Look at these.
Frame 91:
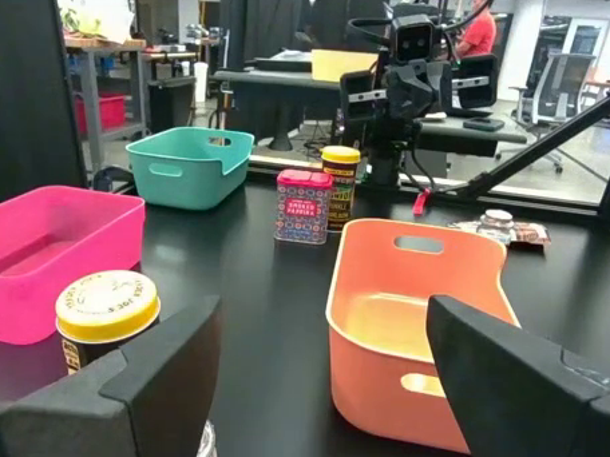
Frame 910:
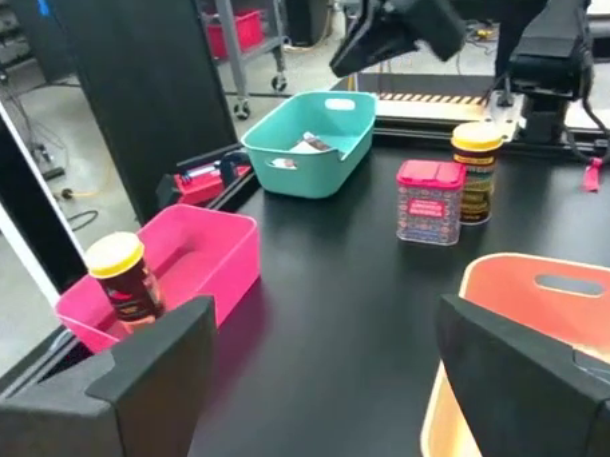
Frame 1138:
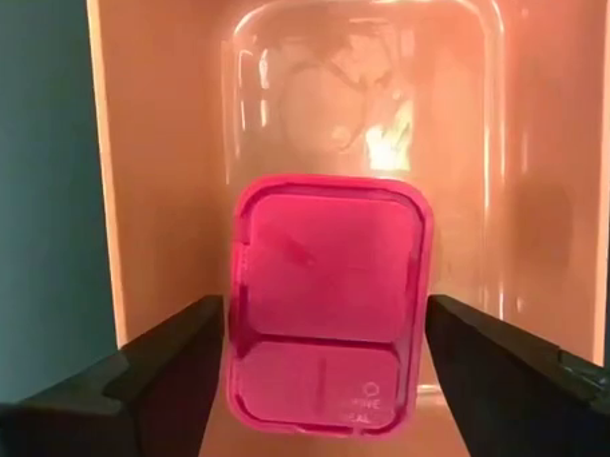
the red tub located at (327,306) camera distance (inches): 4
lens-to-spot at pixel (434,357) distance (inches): 4
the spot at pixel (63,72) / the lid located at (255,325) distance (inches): 6
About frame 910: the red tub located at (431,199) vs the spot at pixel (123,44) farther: spot at pixel (123,44)
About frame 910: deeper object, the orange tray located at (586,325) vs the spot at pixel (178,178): spot at pixel (178,178)
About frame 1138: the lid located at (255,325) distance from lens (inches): 4
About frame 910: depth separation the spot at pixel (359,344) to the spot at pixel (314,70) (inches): 136
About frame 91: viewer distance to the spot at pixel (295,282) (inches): 18
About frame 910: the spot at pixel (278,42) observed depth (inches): 137
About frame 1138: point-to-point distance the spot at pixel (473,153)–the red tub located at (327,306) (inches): 4
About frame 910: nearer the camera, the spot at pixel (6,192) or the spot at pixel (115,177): spot at pixel (6,192)
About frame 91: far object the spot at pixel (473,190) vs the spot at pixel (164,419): spot at pixel (473,190)
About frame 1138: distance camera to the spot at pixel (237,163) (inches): 7
